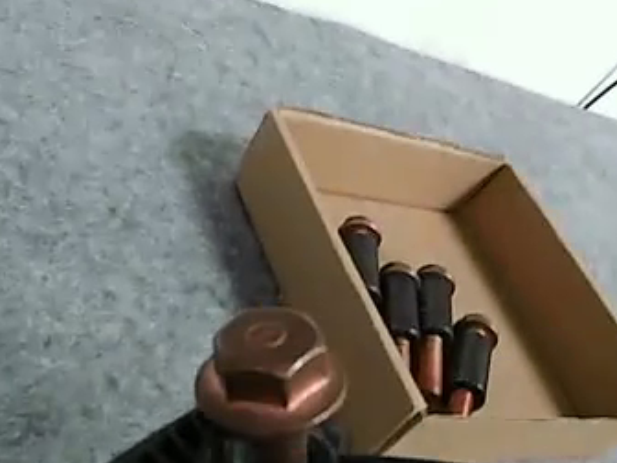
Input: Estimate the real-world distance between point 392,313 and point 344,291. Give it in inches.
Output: 1.9 inches
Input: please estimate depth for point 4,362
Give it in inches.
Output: 9.8 inches
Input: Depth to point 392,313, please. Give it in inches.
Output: 13.7 inches
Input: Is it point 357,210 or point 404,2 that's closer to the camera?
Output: point 357,210
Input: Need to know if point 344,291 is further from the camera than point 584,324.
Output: no
